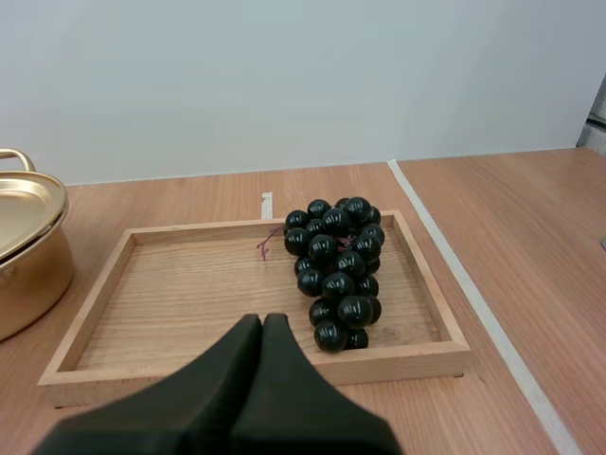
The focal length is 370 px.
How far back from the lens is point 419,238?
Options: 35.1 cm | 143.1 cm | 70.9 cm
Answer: 35.1 cm
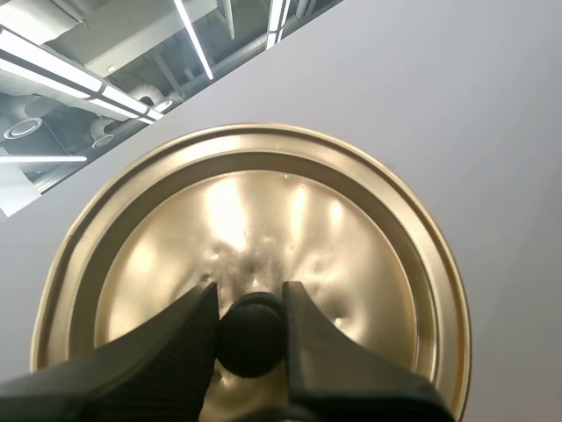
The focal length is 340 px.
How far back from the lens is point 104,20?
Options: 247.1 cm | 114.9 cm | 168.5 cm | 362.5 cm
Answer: 168.5 cm
